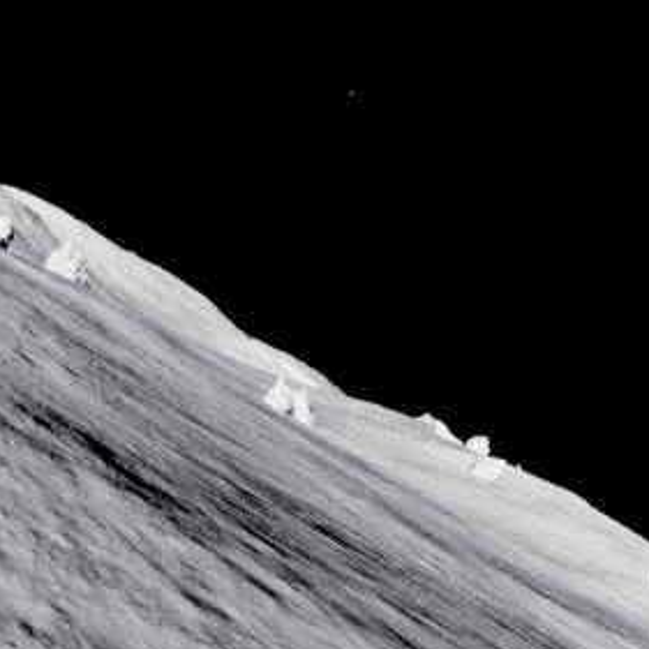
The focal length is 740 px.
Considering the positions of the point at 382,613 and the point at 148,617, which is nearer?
the point at 148,617

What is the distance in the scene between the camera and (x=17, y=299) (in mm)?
40915

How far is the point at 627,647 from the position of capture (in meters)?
40.1

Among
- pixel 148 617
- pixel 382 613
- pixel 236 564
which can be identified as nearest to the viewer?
pixel 148 617

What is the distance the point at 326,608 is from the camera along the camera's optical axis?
45.8 feet

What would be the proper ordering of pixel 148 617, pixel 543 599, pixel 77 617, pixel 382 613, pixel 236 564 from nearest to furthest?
pixel 77 617, pixel 148 617, pixel 236 564, pixel 382 613, pixel 543 599

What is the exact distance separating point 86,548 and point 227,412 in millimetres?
36672

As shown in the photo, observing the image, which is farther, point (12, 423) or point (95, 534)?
point (12, 423)

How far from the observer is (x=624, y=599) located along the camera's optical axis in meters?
62.9

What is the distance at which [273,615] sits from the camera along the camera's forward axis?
458 inches

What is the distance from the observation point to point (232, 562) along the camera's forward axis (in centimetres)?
1348

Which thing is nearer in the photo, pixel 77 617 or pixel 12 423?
pixel 77 617

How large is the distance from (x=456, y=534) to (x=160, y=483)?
37936 millimetres

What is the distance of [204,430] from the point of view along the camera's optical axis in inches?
1263

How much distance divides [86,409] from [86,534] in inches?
427

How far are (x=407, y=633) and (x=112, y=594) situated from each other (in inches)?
353

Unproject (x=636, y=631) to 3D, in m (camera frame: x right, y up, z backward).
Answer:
(22.73, -22.55, -50.62)

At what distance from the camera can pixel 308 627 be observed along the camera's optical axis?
475 inches

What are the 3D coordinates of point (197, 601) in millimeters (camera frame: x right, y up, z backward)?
(-1884, -4155, -10304)

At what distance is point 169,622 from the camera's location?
896 centimetres

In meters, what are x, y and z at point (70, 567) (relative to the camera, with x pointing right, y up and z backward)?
(-3.27, -3.16, -9.00)

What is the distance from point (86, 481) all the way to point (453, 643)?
10.1 metres

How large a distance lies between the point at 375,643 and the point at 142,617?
6327mm
